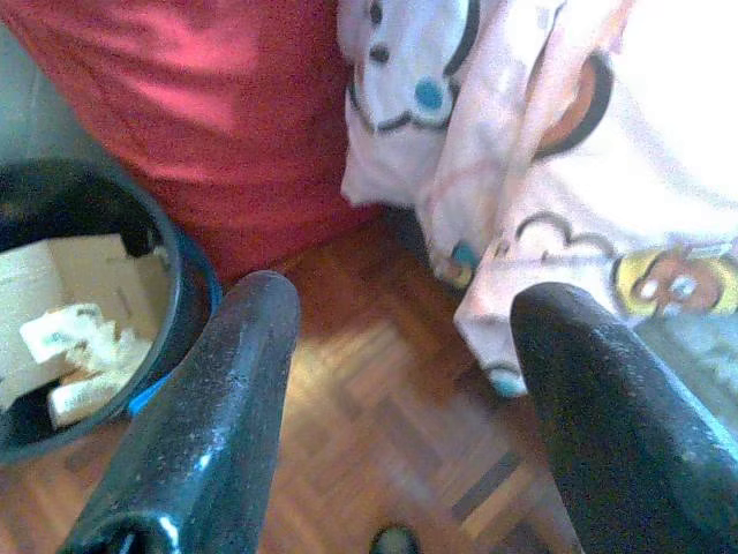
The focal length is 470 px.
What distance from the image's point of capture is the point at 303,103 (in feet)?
1.554

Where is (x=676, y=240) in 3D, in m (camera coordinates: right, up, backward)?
(0.185, 0.020, -0.279)

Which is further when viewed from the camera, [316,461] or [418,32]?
[316,461]

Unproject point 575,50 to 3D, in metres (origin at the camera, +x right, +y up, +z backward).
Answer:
(0.143, 0.155, -0.321)

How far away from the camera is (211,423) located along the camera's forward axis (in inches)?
2.34

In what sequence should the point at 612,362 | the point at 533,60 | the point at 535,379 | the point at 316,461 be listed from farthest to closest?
1. the point at 316,461
2. the point at 533,60
3. the point at 535,379
4. the point at 612,362

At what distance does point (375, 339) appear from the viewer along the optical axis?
70.7cm

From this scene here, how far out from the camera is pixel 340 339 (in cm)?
70.5

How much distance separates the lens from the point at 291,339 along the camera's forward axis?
0.095m

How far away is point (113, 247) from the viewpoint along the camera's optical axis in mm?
527

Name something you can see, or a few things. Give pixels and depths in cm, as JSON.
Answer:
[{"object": "black bin", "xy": [173, 278], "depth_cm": 45.6}, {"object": "wooden floor", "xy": [379, 391], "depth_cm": 67.7}]

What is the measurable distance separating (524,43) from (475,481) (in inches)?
21.18

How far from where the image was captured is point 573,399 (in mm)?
76

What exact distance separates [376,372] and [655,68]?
0.513m

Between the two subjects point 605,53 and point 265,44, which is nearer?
point 605,53

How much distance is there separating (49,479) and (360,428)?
43.1 centimetres

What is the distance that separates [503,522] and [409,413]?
0.603ft

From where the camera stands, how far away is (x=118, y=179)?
0.486 metres
